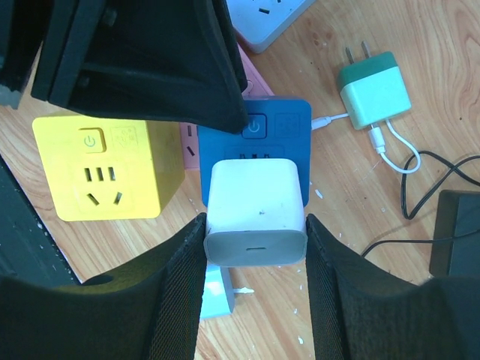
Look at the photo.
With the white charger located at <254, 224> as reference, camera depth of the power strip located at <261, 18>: farther.
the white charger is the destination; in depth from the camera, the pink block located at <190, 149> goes closer
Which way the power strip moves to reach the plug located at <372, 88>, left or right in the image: right.
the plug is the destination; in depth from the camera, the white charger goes farther
